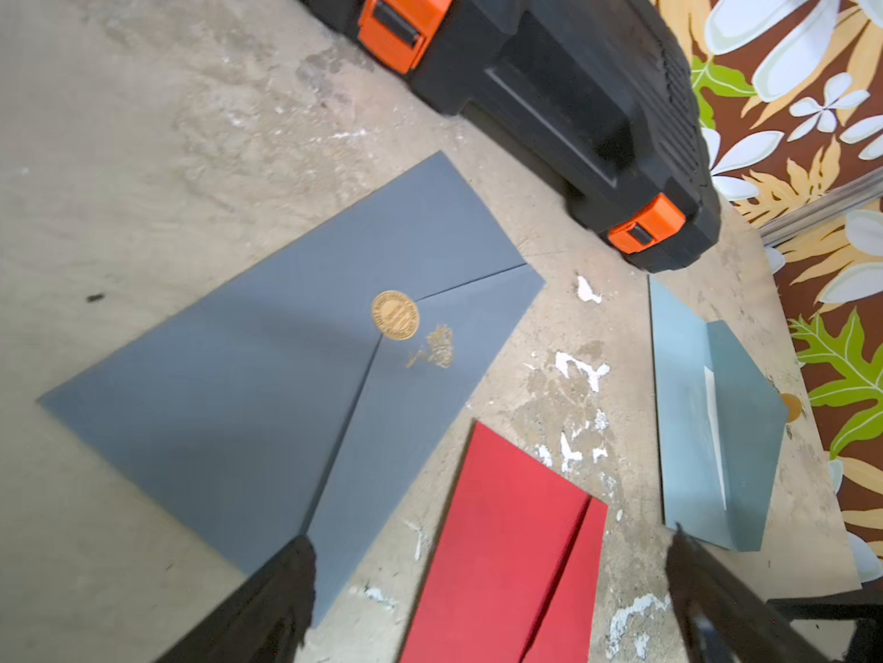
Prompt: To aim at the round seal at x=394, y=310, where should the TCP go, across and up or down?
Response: Left: 52 mm; up: 12 mm.

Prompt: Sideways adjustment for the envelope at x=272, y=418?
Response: Left: 87 mm.

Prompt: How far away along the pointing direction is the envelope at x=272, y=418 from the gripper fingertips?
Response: 58 mm.

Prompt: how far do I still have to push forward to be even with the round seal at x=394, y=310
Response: 119 mm.

